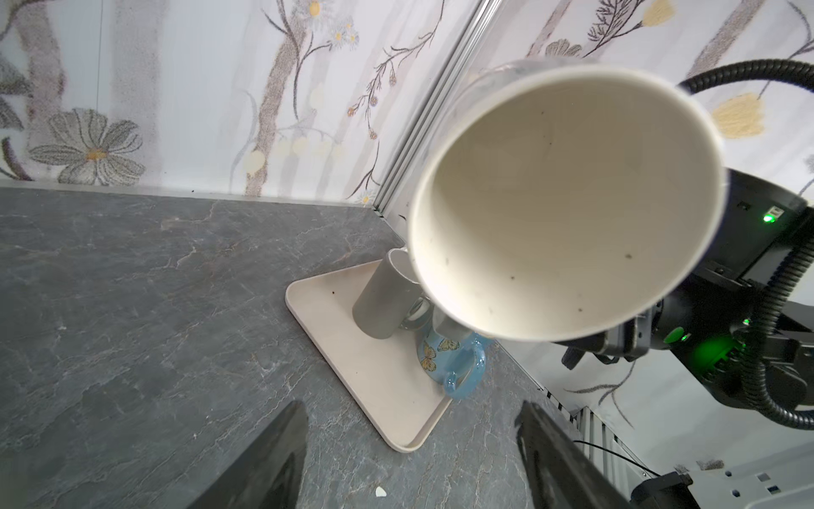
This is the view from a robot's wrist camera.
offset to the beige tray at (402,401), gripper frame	Left: 0.015 m / down: 0.257 m / forward: 0.199 m.
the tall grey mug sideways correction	Left: 0.032 m.
